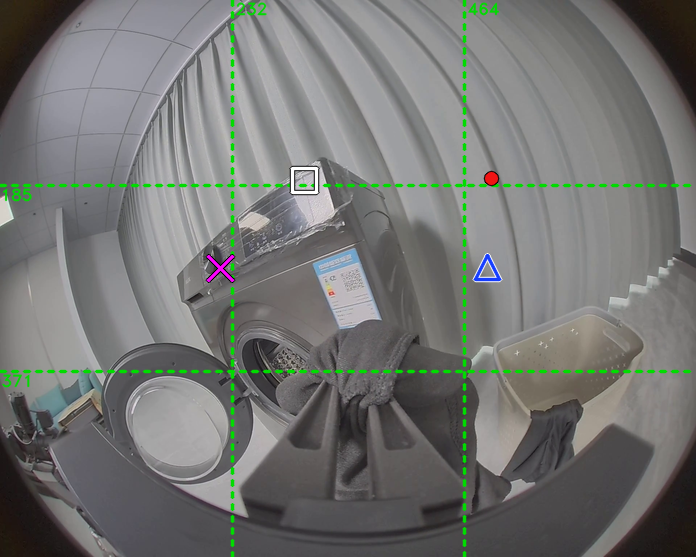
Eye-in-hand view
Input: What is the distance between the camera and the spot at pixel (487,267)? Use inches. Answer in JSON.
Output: {"result_in": 26.8}
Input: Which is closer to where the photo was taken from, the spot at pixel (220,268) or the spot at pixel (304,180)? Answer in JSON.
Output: {"result": "spot at pixel (304,180)"}
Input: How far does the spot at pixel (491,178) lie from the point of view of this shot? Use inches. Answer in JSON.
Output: {"result_in": 21.2}
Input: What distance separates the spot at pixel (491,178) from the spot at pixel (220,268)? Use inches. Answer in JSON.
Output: {"result_in": 34.7}
